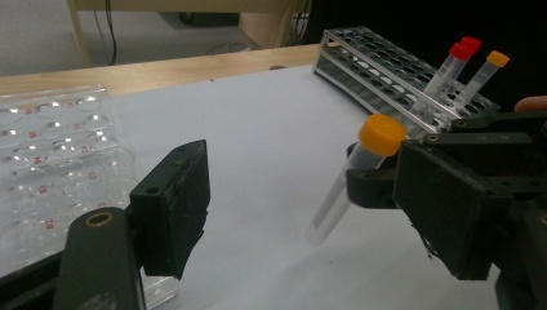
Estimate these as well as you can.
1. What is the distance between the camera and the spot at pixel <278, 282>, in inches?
8.5 inches, roughly.
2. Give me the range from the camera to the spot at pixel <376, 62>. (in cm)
Approximately 38.3 centimetres.
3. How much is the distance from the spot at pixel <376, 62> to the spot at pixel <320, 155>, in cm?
I get 16.2 centimetres.
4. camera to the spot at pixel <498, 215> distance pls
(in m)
Roughly 0.064 metres.
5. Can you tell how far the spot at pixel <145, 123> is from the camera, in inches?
12.0 inches from the camera.
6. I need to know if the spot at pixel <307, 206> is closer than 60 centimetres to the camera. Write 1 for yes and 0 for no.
1
